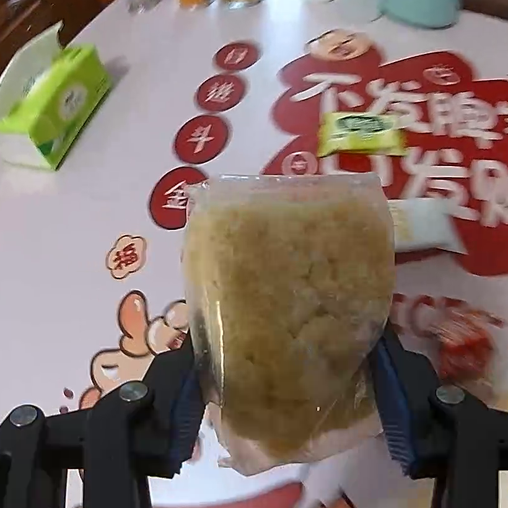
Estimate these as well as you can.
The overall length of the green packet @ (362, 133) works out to 7 centimetres.
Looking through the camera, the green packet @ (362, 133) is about 31 centimetres away.
